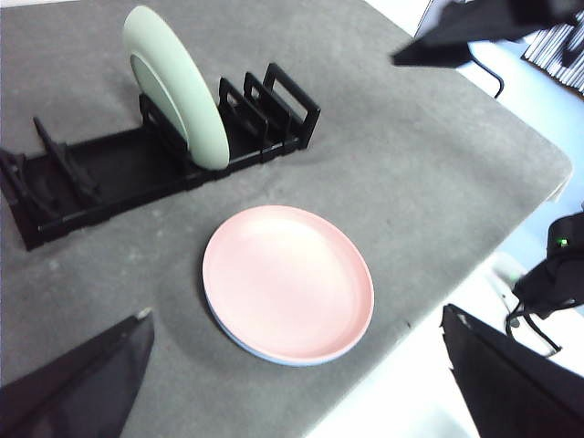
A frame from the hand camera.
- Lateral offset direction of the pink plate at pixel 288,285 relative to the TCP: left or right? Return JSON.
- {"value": "left"}
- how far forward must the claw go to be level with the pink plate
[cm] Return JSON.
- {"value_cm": 32.4}
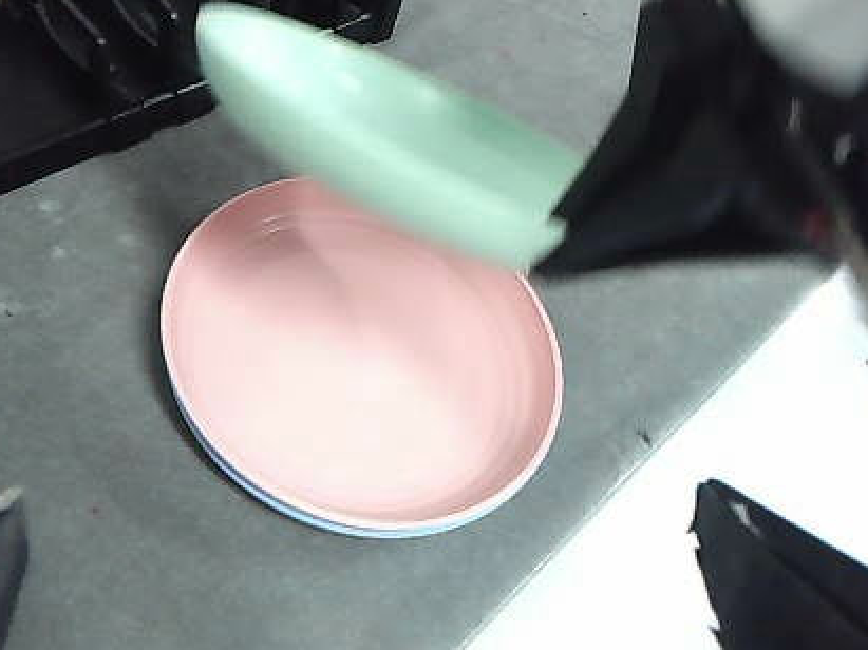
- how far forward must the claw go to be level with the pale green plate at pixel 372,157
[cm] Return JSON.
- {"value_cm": 23.6}
